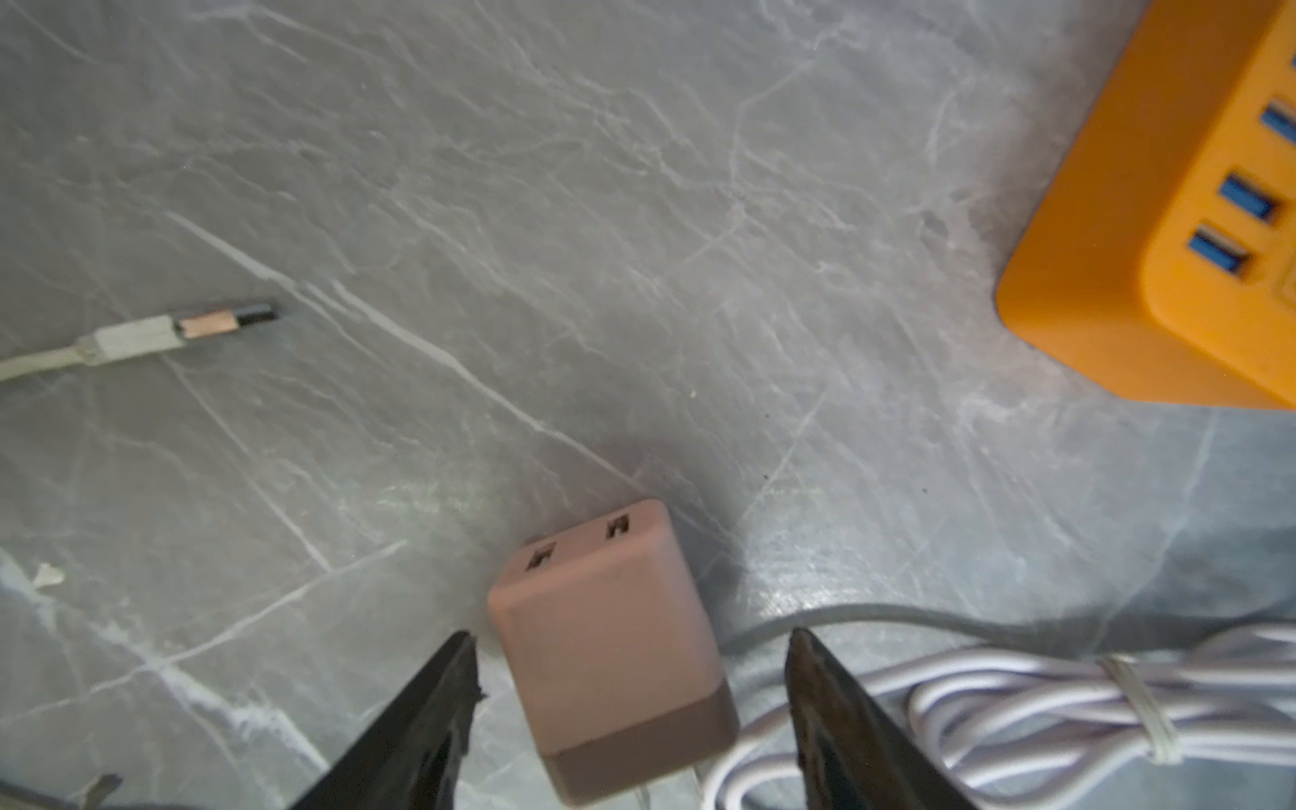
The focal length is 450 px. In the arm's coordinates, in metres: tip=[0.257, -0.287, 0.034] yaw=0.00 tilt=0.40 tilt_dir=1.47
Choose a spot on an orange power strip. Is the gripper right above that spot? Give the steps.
Orange power strip: at (1149, 277)
Where the gripper would land: (634, 653)
Gap right in the image ≈ 0.090 m
Gap up in the image ≈ 0.070 m
Image right, in the arm's axes = (cos(yaw), sin(yaw)) = (cos(0.00), sin(0.00)) = (1.000, 0.000)
Image up, in the arm's axes = (-sin(yaw), cos(yaw)) = (0.000, 1.000)
Move = gap right × image right + gap up × image up = 0.090 × (1.000, 0.000) + 0.070 × (0.000, 1.000) = (0.090, 0.070) m
Target = tip + move = (0.257, -0.287) + (0.090, 0.070) = (0.347, -0.217) m
Distance to move = √(0.090² + 0.070²) = 0.114 m
Lined up (within 0.02 m)? 0.114 ≥ 0.02, so no
